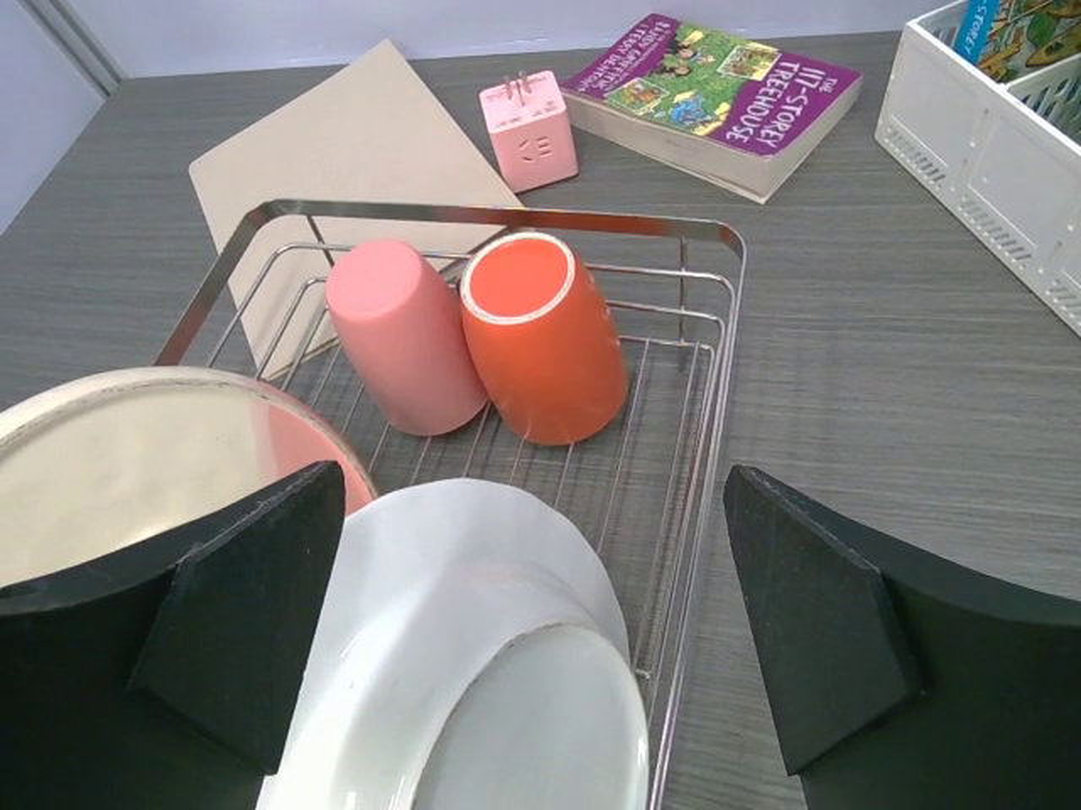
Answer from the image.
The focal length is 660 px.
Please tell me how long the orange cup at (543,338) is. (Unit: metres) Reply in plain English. Looks like 0.118 meters.
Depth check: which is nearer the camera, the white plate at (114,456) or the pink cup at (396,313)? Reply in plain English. The white plate, I think.
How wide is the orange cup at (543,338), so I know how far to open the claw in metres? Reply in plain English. Just about 0.072 meters.
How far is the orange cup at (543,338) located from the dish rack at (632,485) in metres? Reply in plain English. Just about 0.124 meters.
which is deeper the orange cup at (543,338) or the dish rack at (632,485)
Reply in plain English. The dish rack is more distant.
